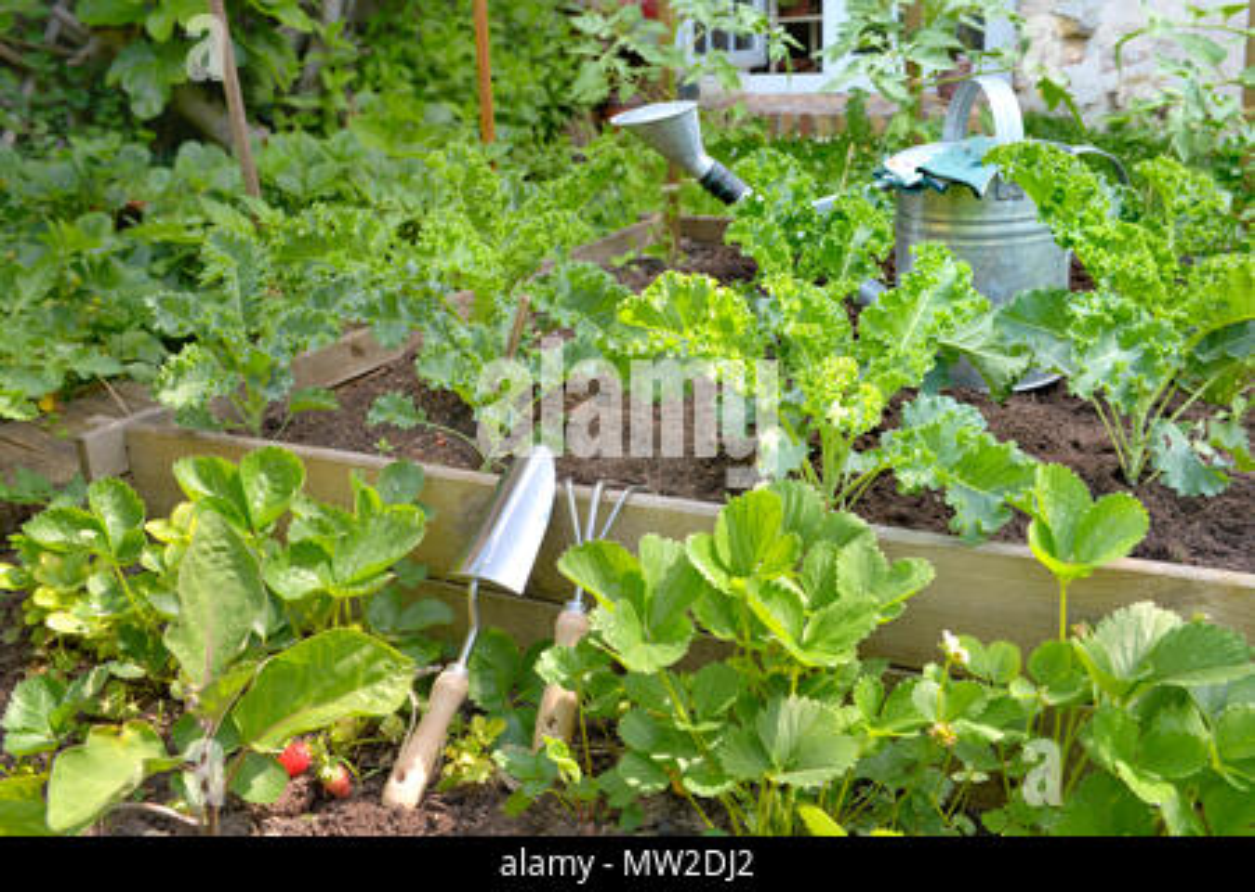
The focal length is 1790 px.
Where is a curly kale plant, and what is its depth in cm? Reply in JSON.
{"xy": [843, 349], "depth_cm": 179.8}
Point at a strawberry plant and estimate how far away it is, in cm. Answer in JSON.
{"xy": [768, 667], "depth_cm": 159.4}
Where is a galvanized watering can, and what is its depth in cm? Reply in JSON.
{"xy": [924, 199], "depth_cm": 210.3}
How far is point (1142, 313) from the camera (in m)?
1.74
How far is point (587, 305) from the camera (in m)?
2.07
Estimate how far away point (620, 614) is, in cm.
154.7
